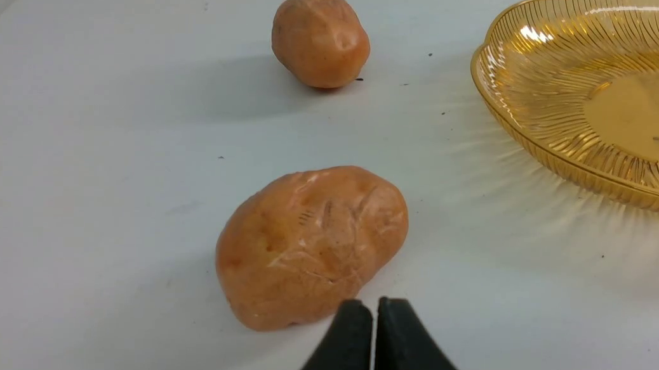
Input: Please tell me the depth of point (287, 97) as seen from the camera.
Options: 42 centimeters | 21 centimeters | 10 centimeters | 5 centimeters
Output: 42 centimeters
Input: the camera and the longer potato @ (310, 245) less than 30 centimeters apart?
Options: No | Yes
Output: Yes
Input: What's the camera's distance to point (485, 253)?
Options: 19 centimeters | 44 centimeters | 13 centimeters | 29 centimeters
Output: 29 centimeters
